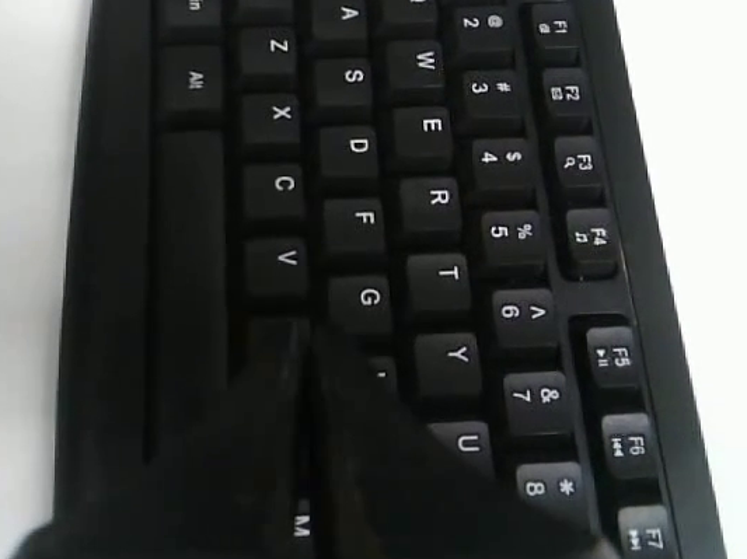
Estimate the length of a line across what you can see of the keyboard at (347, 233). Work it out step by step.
Actual size ≈ 14.6 cm
Opposite edges: (71, 225), (661, 244)
Size in the image = √((661 − 71)² + (244 − 225)²) = 590 px
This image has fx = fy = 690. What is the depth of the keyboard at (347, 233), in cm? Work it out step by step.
Distance from the camera = focal length × actual size ÷ size in the image = 690 × 14.6 ÷ 590 = 17.1 cm
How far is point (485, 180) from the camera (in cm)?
17.1
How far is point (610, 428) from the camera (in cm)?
15.5
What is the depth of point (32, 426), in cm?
16.8
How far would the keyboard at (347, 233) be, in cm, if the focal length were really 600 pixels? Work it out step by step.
Distance from the camera = focal length × actual size ÷ size in the image = 600 × 14.6 ÷ 590 = 14.8 cm
